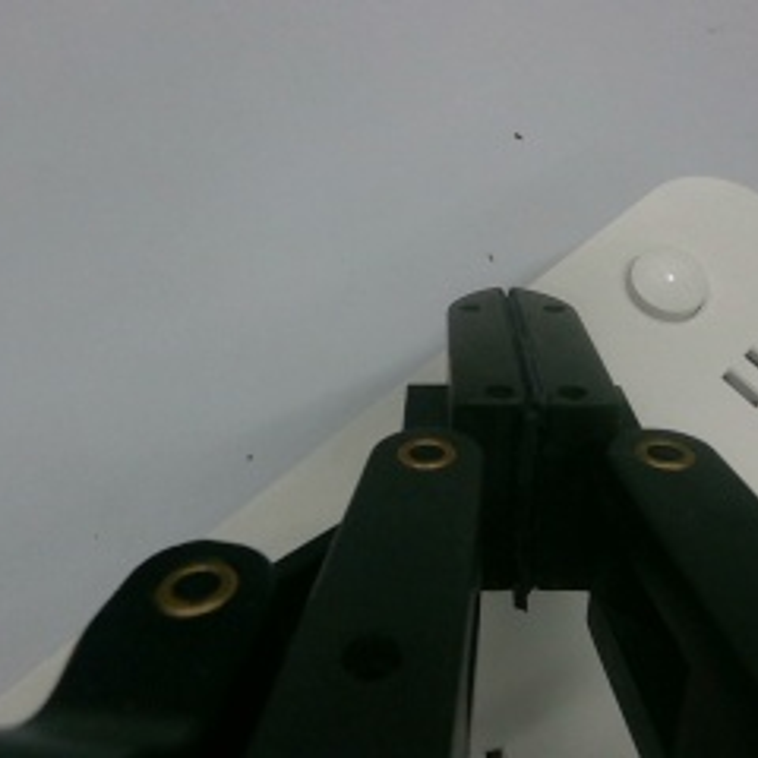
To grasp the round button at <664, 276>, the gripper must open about 0.6 inches.
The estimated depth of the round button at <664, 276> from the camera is 4.9 inches.
